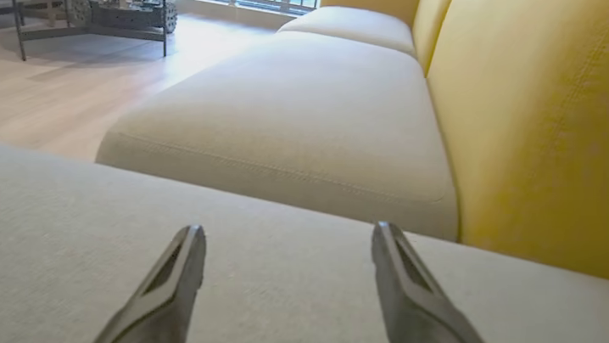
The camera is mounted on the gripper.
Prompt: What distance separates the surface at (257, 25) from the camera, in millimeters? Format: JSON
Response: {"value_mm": 3867}

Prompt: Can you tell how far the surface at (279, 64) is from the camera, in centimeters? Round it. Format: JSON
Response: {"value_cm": 103}

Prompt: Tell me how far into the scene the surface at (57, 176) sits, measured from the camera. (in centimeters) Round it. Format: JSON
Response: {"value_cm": 41}

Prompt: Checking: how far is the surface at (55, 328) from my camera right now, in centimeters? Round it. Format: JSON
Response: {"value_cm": 24}

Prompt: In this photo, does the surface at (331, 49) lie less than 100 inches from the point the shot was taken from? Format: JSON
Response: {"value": true}

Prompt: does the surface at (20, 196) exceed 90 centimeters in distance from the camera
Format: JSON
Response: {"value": false}

